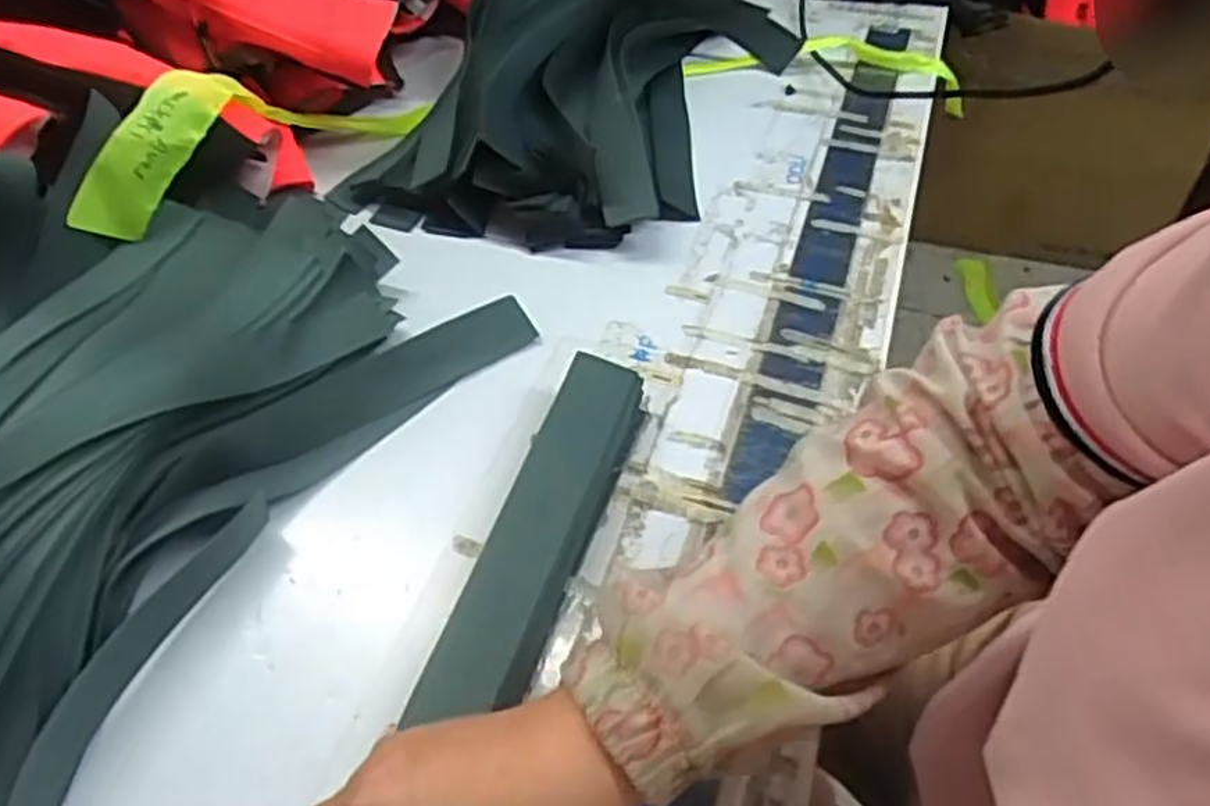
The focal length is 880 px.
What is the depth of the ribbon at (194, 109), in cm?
70.2
